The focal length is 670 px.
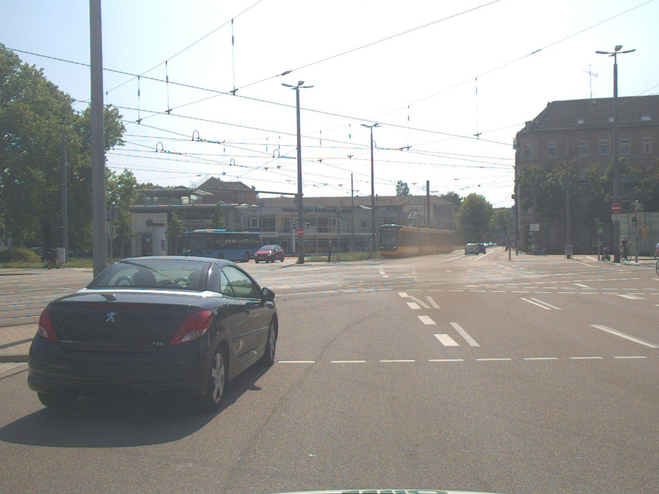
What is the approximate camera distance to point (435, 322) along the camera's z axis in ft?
44.4

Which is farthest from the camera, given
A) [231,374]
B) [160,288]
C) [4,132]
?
[4,132]

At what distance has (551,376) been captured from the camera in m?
8.10

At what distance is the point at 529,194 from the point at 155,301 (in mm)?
77504

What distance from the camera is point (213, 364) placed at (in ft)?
20.1

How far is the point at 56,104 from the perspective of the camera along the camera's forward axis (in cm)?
6980

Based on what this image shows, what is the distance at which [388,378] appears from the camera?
8.04 meters

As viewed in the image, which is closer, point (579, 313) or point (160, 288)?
point (160, 288)

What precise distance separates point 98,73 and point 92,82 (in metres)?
0.19

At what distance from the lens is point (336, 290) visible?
21544mm

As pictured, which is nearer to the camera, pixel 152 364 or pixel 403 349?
pixel 152 364

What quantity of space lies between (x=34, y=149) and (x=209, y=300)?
2498 inches

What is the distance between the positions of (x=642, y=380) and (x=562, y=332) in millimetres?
4365

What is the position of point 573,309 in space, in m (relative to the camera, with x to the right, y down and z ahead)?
(6.03, 1.47, 16.15)

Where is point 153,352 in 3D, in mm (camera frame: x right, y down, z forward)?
(-1461, 834, 5602)

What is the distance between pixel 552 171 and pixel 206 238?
42.2m

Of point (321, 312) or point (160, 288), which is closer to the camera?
point (160, 288)

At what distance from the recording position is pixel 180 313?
5730 mm

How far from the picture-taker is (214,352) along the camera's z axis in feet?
20.3

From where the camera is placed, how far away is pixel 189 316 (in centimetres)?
569

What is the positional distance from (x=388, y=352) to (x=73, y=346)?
5.31m

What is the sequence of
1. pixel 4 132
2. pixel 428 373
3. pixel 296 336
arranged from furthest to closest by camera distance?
pixel 4 132 → pixel 296 336 → pixel 428 373

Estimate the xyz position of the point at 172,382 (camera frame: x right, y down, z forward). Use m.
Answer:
(-1.29, 1.06, 5.53)
